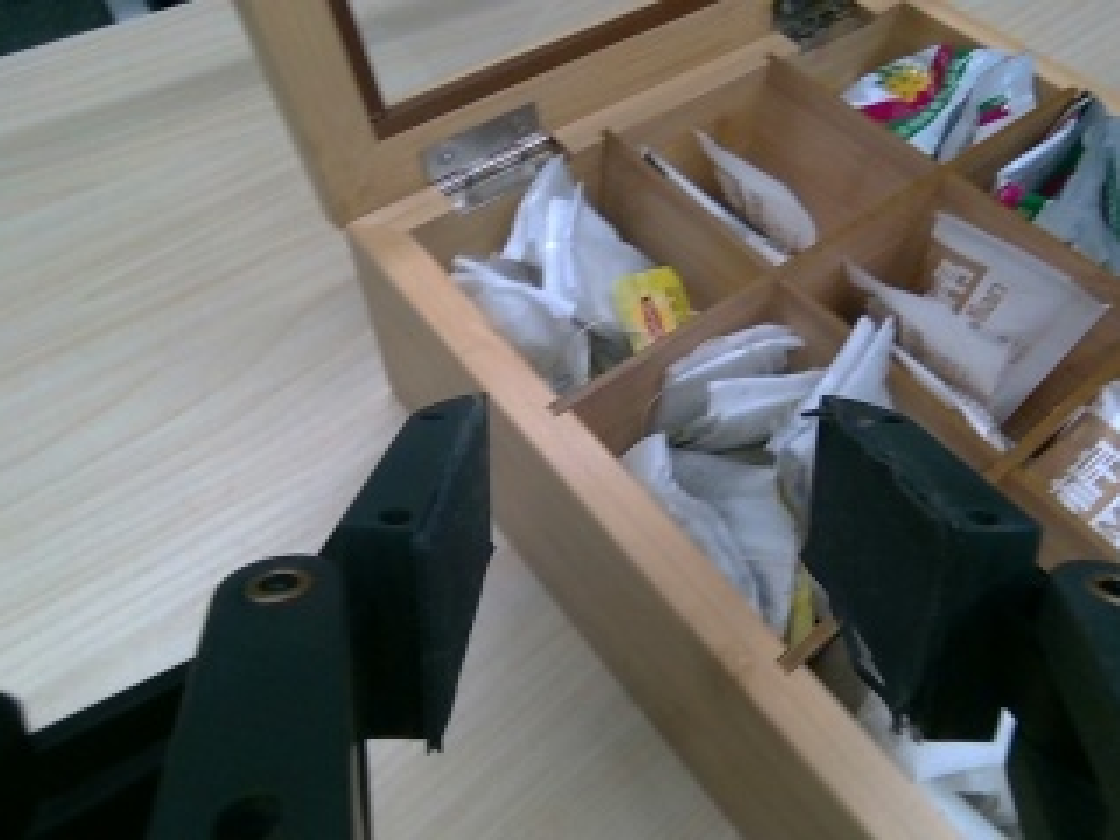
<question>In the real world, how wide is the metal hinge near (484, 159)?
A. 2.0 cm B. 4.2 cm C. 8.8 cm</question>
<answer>A. 2.0 cm</answer>
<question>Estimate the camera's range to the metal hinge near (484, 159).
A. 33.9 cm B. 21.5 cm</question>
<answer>B. 21.5 cm</answer>
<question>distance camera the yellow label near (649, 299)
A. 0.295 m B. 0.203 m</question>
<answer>B. 0.203 m</answer>
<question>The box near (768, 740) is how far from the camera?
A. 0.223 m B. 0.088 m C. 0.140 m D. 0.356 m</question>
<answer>C. 0.140 m</answer>
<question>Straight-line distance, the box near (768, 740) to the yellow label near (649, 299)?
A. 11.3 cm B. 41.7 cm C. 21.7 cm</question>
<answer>A. 11.3 cm</answer>
